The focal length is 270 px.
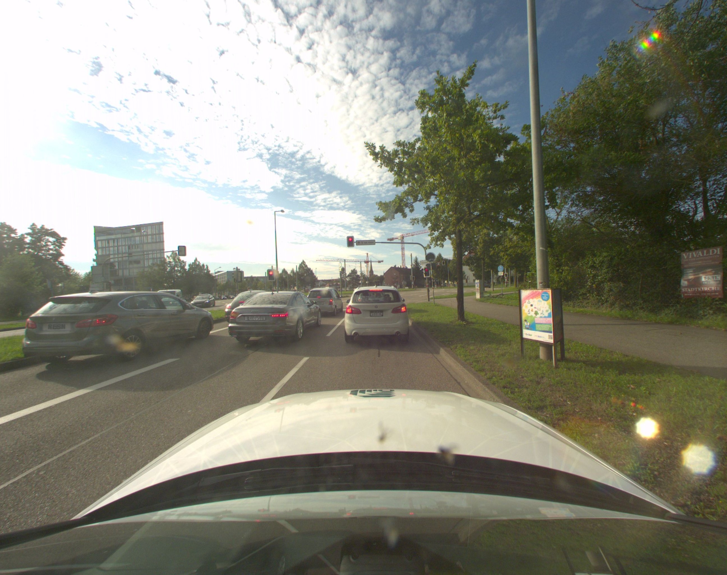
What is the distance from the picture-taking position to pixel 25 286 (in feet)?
91.5

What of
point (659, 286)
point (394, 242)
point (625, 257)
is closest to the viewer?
point (659, 286)

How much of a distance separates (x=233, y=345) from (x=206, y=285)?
8277cm

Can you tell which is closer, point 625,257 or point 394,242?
point 625,257

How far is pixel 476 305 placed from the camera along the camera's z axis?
1620 cm

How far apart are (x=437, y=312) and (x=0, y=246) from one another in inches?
2890

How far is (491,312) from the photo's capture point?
39.8 feet

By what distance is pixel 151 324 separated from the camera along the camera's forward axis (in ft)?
21.9

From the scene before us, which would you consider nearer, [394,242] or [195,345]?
[195,345]

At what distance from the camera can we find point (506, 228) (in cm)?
979

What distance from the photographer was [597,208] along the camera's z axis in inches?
338

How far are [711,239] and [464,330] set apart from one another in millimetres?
6674

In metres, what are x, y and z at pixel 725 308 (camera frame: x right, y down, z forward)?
(8.10, 0.51, 6.18)

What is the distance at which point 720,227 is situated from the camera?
6.94m

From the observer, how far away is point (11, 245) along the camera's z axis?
46.6m

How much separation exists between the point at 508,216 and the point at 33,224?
78434 mm

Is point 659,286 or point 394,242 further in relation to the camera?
point 394,242

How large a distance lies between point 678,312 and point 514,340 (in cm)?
487

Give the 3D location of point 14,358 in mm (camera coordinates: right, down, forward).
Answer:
(-7606, 1527, 5835)

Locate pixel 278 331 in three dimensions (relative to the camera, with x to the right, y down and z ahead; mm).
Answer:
(-2400, 1191, 7204)

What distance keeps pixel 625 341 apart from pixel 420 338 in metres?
4.45

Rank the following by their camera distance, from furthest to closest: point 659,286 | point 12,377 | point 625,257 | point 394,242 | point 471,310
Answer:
point 394,242, point 471,310, point 625,257, point 659,286, point 12,377

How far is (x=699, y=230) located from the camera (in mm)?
7717
